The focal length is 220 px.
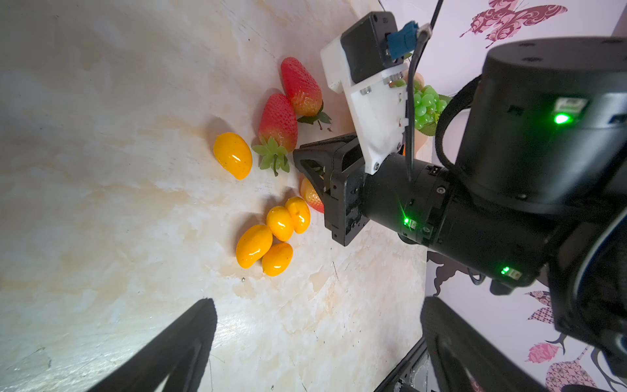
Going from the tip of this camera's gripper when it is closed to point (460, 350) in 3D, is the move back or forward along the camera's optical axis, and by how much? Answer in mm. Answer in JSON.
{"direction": "back", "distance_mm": 27}

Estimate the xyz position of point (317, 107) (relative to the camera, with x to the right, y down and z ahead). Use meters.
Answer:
(0.003, -0.086, 0.250)

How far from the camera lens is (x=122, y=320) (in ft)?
0.461

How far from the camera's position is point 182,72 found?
16.5 centimetres

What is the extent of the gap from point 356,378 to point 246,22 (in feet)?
1.628

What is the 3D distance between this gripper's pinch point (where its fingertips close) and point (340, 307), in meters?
0.270

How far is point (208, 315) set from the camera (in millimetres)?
93

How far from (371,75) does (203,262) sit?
0.600 feet

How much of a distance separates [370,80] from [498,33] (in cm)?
66.4

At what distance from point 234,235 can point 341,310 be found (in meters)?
0.223

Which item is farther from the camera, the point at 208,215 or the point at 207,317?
the point at 208,215

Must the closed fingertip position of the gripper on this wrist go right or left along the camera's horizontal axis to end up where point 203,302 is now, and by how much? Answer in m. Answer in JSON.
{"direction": "left", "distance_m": 0.047}

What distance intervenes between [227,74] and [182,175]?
0.302 feet

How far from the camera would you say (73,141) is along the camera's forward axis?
0.124 meters

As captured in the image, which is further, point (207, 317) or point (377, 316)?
point (377, 316)

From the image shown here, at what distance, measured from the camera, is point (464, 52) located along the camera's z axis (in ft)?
2.012

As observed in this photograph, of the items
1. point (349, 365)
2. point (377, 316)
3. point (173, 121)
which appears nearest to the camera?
point (173, 121)

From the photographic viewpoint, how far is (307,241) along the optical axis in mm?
275

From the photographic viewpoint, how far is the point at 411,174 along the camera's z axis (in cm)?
15.5

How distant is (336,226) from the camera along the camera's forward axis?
0.178 metres

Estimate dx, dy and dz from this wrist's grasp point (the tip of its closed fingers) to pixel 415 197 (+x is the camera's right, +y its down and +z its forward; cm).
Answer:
(6.9, -4.5, 5.5)

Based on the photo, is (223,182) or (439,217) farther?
(223,182)

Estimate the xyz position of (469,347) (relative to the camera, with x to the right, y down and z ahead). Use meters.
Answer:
(0.046, 0.045, 0.065)

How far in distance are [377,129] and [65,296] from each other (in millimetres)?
213

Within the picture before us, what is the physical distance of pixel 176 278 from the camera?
164mm

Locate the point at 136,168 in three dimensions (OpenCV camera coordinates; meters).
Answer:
(-0.119, -0.012, 0.145)

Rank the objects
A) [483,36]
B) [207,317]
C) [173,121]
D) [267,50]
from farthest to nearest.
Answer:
[483,36]
[267,50]
[173,121]
[207,317]
